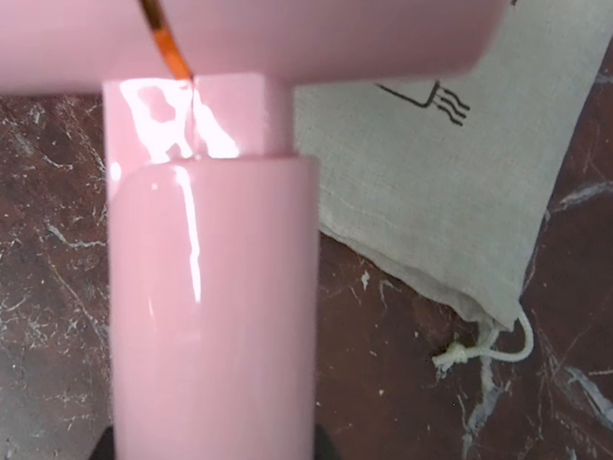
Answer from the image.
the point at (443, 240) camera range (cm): 26.5
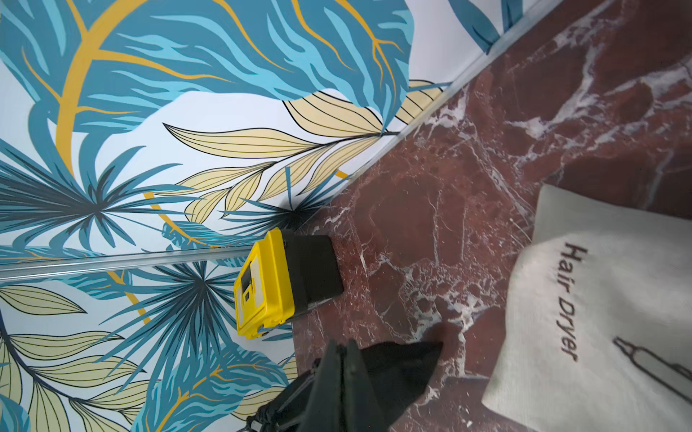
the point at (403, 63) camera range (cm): 31.5
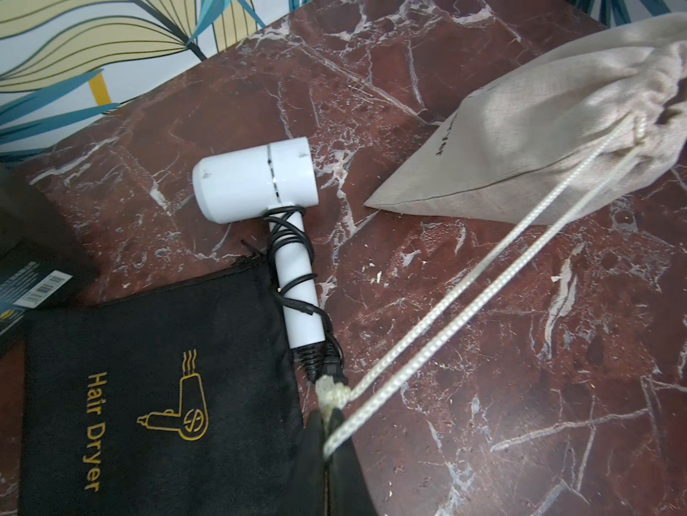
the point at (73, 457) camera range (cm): 23.3
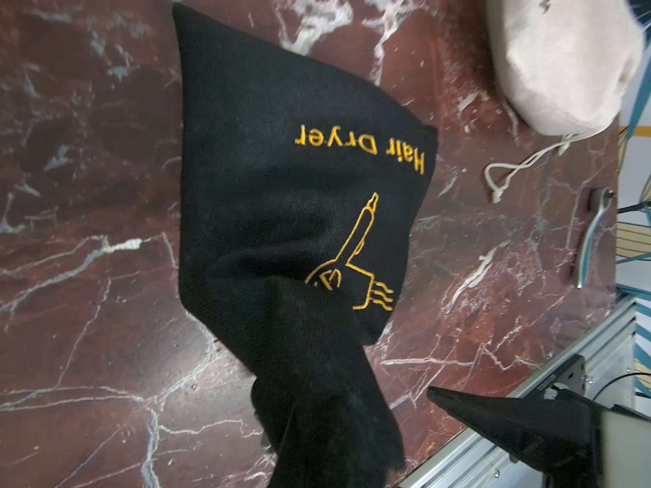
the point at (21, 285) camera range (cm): 15.0
